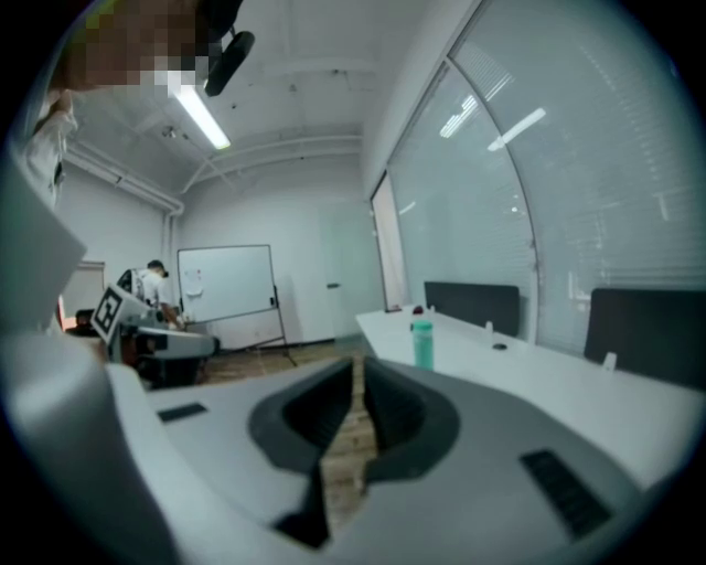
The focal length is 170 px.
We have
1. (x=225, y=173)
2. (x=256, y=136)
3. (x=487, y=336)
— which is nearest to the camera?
(x=487, y=336)

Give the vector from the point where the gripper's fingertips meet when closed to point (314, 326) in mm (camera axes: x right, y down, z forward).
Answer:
(-739, 794, 2695)

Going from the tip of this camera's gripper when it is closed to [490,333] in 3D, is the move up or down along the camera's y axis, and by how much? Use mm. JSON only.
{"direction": "down", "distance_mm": 238}

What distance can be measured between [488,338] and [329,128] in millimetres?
3519

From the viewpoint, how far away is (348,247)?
269.6 centimetres

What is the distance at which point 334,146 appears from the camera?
2591 mm

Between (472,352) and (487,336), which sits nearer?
(472,352)

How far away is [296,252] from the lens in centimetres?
276.9

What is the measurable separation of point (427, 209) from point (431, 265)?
45.6 cm

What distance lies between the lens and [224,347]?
2535mm

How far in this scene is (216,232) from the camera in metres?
2.554

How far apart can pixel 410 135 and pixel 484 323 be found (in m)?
1.582

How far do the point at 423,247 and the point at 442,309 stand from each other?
55.4 cm

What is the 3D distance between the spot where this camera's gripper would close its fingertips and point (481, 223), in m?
0.989

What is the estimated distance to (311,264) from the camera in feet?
9.198

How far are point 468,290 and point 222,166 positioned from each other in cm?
417.4

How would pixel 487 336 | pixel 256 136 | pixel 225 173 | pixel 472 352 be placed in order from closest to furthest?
1. pixel 472 352
2. pixel 487 336
3. pixel 256 136
4. pixel 225 173

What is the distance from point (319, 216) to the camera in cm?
264.6

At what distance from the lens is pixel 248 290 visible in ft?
7.192

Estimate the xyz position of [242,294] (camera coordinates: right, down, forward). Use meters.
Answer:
(-1.680, 0.234, 2.126)

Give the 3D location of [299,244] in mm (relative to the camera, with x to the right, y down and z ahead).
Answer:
(-1013, -590, 2778)

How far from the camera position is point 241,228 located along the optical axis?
103.47 inches

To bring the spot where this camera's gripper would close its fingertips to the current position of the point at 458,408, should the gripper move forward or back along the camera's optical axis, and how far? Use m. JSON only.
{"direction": "back", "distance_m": 0.055}

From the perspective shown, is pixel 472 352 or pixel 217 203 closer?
pixel 472 352

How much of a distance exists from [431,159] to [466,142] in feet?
1.156

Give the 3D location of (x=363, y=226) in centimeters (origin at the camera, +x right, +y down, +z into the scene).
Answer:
(10.4, -86.8, 272.3)
